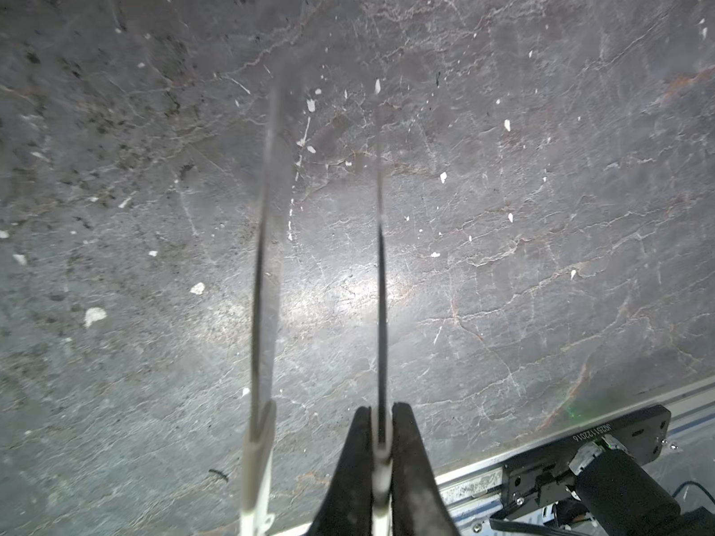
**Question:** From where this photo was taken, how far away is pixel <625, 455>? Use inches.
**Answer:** 10.4 in.

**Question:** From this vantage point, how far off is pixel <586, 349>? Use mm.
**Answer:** 254 mm.

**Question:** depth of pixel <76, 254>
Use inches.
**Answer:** 6.2 in.

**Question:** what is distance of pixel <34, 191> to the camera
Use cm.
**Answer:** 14.7 cm.

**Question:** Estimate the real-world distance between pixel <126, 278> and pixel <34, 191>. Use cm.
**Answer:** 4.9 cm.

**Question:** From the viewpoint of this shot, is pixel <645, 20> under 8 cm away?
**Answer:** No.

